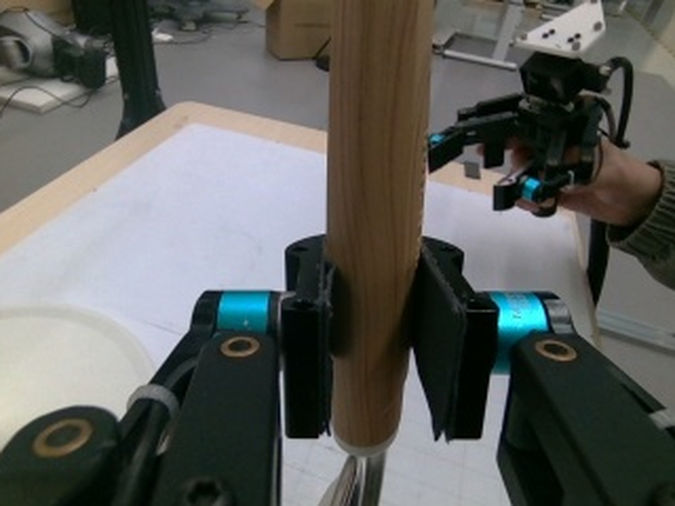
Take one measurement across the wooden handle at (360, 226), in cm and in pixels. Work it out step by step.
True size ≈ 1.8 cm
Opposite edges: (327, 225), (420, 228)
Size in the image = sqrt((420 - 327)^2 + (228 - 225)^2) = 93 px
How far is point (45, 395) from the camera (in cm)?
28.8
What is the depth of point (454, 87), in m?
2.744
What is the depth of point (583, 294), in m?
0.435
